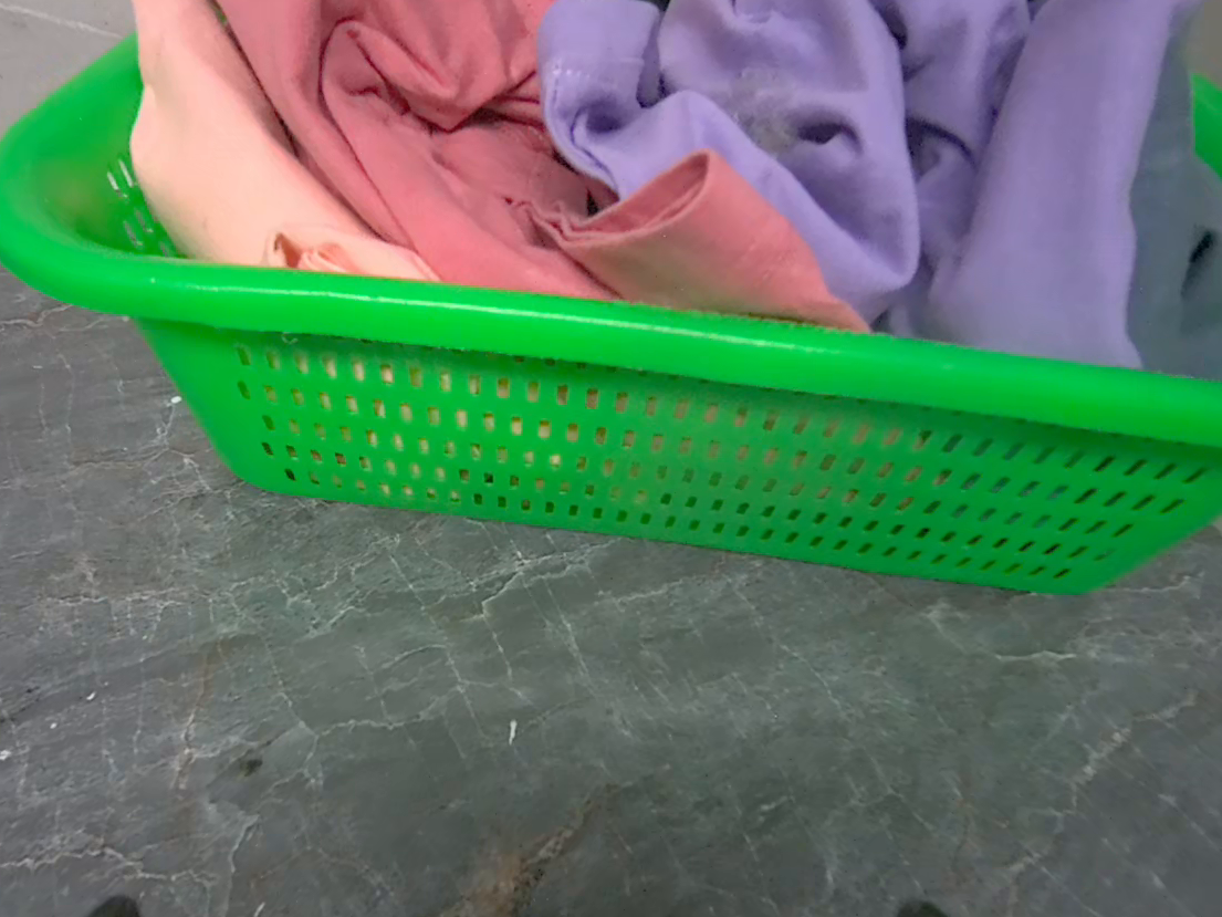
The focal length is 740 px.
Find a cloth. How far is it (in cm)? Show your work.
Pixel: (239, 205)
Edge pixels: (163, 226), (282, 129)
Size in pixels = √((282 - 163)² + (226 - 129)²) = 154 px
Physical size ≈ 4.3 cm
Depth = focal length · physical size / size in pixels = 740 · 4.3 / 154 = 20.7 cm
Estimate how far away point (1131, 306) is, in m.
0.197
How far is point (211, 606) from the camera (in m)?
0.220
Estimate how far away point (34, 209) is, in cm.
17.5
